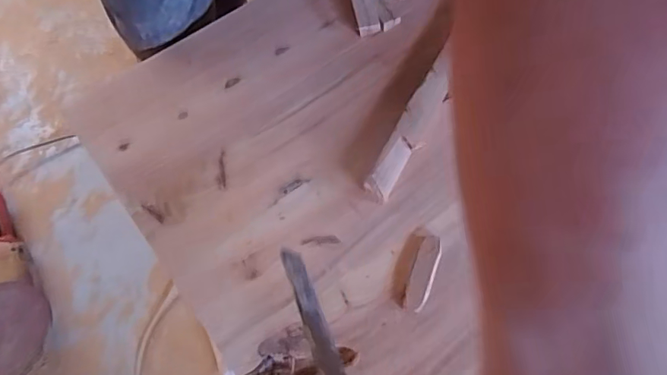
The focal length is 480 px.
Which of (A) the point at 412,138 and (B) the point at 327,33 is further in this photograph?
(B) the point at 327,33

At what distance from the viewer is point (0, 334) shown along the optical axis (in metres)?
0.731

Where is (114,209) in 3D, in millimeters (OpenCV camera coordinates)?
(-442, 44, 971)

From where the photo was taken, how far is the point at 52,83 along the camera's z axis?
1.147m

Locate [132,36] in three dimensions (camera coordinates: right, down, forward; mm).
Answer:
(-210, -158, 503)

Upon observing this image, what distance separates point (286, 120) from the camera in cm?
45.4

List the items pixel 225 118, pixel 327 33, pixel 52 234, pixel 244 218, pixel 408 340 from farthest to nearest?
pixel 52 234 > pixel 327 33 > pixel 225 118 > pixel 244 218 > pixel 408 340

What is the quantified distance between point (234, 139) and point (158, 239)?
112mm

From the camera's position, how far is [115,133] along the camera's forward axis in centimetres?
45.5

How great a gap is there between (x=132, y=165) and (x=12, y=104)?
2.958ft

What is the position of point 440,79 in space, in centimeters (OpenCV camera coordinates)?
(10.0, -10.1, 44.9)

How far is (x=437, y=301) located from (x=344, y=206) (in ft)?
0.359

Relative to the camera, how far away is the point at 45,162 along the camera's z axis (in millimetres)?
1044

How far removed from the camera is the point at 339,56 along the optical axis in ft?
1.605

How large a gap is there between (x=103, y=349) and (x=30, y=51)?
2.604 ft

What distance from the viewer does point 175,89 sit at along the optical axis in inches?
18.67

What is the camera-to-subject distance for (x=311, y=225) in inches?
15.79

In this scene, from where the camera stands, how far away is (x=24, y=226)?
95.6cm

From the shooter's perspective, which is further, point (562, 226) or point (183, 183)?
point (183, 183)

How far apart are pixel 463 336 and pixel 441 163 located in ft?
0.482

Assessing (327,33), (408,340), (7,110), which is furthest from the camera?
(7,110)

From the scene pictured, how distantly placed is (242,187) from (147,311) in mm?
580
